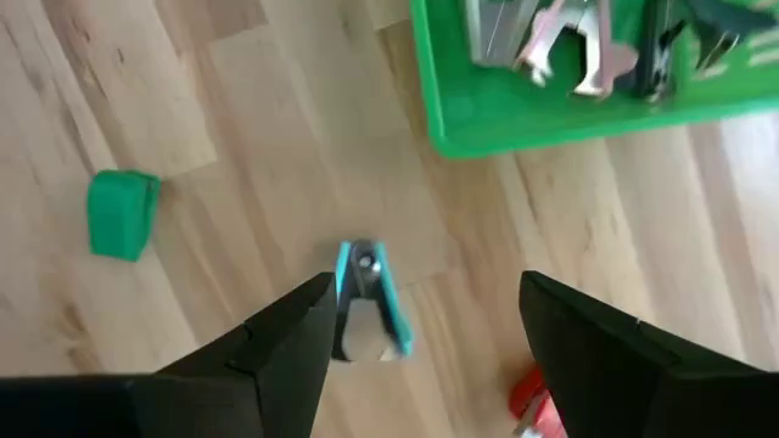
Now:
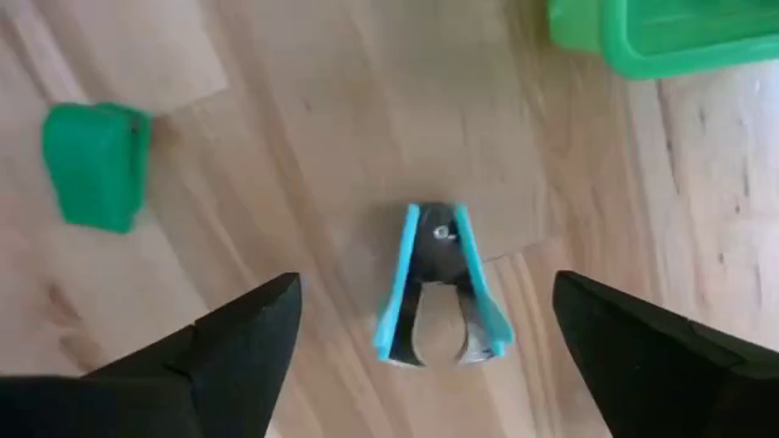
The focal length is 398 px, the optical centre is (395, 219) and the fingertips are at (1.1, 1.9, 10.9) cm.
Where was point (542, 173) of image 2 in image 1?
[440, 221]
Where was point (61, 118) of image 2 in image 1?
[101, 181]
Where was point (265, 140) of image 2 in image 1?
[241, 197]
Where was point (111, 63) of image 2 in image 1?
[137, 144]
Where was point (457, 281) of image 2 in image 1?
[376, 299]
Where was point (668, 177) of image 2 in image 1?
[533, 223]
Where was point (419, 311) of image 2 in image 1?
[348, 321]
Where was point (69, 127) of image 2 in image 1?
[106, 186]
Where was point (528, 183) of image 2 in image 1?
[431, 228]
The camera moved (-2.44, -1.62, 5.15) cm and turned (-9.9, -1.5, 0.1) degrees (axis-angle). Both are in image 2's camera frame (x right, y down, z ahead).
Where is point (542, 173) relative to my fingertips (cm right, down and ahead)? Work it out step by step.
In image 1: (440, 221)
Lens distortion: small
With the camera's turn undone = (440, 221) rotated by (9.9, 1.5, -0.1) degrees = (451, 151)
Parallax in x = 451 - 542 = -91 px
Pixels from centre = 451 - 395 = 56 px
Depth = (focal length · move right - pixels from centre · move ahead) / parallax = (398 · (-2.44) - 56 · 5.15) / (-91) = (-971.12 - 288.4) / (-91) = -1259.52 / (-91) = 13.8 cm
Right of the camera = (x - centre x) · depth / focal length = (542 - 395) · 13.8 / 398 = 5.1 cm
Down from the camera = (y - centre y) · depth / focal length = (173 - 219) · 13.8 / 398 = -1.6 cm
Offset = (right, down, depth) - fingertips = (5.1, -1.6, 13.8) - (1.1, 1.9, 10.9) = (4.0, -3.5, 2.9) cm
Would closing now pinch that exact spot? no
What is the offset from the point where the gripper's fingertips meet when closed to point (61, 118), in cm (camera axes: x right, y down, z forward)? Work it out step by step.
In image 1: (101, 181)
Lens distortion: small
With the camera's turn undone = (101, 181) rotated by (9.9, 1.5, -0.1) degrees = (108, 112)
Parallax in x = 108 - 61 = 47 px
Pixels from centre = 108 - 395 = -287 px
Depth = (focal length · move right - pixels from centre · move ahead) / parallax = (398 · (-2.44) - (-287) · 5.15) / 47 = (-971.12 - (-1478.05)) / 47 = 506.93 / 47 = 10.8 cm
Right of the camera = (x - centre x) · depth / focal length = (61 - 395) · 10.8 / 398 = -9.1 cm
Down from the camera = (y - centre y) · depth / focal length = (118 - 219) · 10.8 / 398 = -2.7 cm
Offset = (right, down, depth) - fingertips = (-9.1, -2.7, 10.8) - (1.1, 1.9, 10.9) = (-10.2, -4.6, -0.1) cm
Would closing now pinch that exact spot? no
